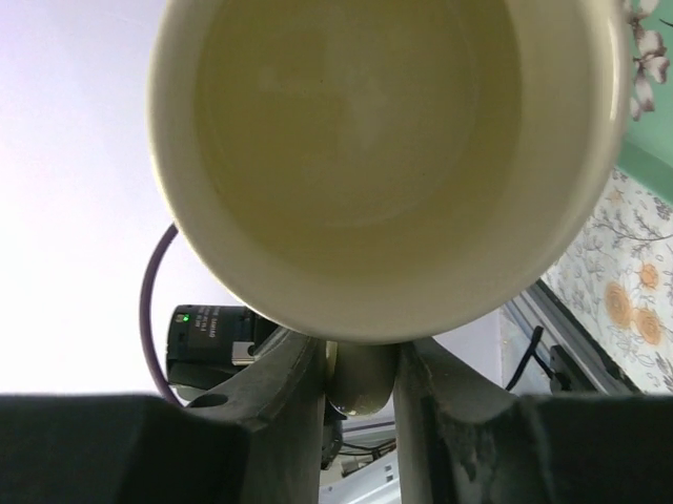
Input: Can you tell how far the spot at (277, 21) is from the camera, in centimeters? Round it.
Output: About 11cm.
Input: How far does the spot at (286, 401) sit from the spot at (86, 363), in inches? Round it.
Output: About 32in.
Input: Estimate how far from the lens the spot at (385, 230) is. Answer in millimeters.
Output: About 125mm.
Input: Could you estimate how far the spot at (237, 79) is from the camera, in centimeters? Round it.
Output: About 11cm.
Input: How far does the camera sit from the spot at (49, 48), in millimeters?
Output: About 575mm.
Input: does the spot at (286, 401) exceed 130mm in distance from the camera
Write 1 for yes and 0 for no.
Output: 0
